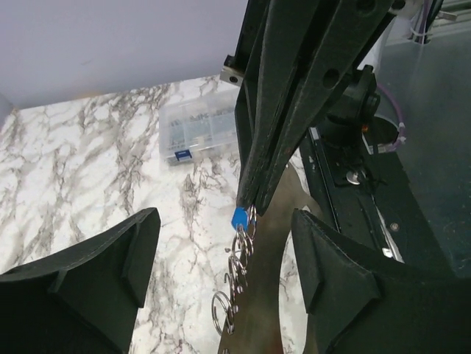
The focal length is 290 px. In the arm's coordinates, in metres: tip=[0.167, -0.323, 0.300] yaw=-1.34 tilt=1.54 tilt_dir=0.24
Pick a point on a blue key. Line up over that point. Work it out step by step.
Blue key: at (239, 218)
Spot straight below the gripper: (231, 233)
Error right in the image ≈ 0.005 m
Error up in the image ≈ 0.008 m
Image right, in the arm's axes = (cos(yaw), sin(yaw)) = (cos(-1.34), sin(-1.34)) = (0.229, -0.973)
Image up, in the arm's axes = (-sin(yaw), cos(yaw)) = (0.973, 0.229)
Move = error right × image right + error up × image up = 0.005 × (0.229, -0.973) + 0.008 × (0.973, 0.229) = (0.009, -0.003) m
Goal = tip + move = (0.167, -0.323) + (0.009, -0.003) = (0.176, -0.326) m
Length of the move = √(0.009² + (-0.003)²) = 0.009 m
Lined up before the move (within 0.02 m)? 0.009 < 0.02, so yes
